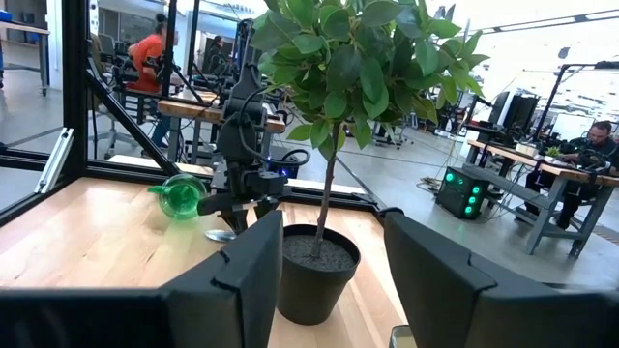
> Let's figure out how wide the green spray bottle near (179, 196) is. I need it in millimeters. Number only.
86
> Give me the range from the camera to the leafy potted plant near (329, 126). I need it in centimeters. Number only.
29.8
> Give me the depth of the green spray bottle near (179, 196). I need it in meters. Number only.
0.601
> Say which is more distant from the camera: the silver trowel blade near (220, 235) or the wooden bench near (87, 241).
silver trowel blade
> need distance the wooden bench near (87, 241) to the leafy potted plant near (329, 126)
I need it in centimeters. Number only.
43.1
